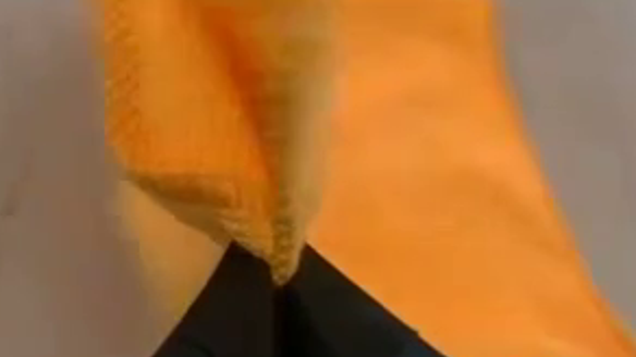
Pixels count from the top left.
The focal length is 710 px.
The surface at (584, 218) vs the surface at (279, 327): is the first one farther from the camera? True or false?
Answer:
True
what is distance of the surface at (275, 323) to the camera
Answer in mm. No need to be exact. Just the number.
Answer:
84
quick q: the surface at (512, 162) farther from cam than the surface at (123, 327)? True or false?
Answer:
True
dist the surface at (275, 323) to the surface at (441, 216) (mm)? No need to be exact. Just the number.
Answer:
185
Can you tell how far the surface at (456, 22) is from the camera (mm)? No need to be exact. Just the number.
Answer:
309
